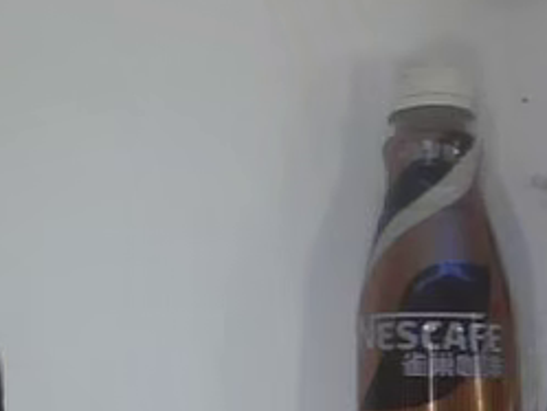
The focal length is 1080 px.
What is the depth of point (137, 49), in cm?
45.1
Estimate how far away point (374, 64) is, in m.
0.45
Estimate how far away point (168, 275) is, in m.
0.43
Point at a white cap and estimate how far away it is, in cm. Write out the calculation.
Position in the image: (427, 82)
Edges: (398, 89), (472, 87)
Size in pixels = sqrt((472 - 398)^2 + (89 - 87)^2) = 74 px
Real size ≈ 2.8 cm
Depth = focal length * real size / size in pixels = 1080 * 2.8 / 74 = 40.9 cm
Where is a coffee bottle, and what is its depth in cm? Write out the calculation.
Position in the image: (438, 352)
Edges: (362, 298), (507, 292)
Size in pixels = sqrt((507 - 362)^2 + (298 - 292)^2) = 145 px
Real size ≈ 5.1 cm
Depth = focal length * real size / size in pixels = 1080 * 5.1 / 145 = 38.0 cm
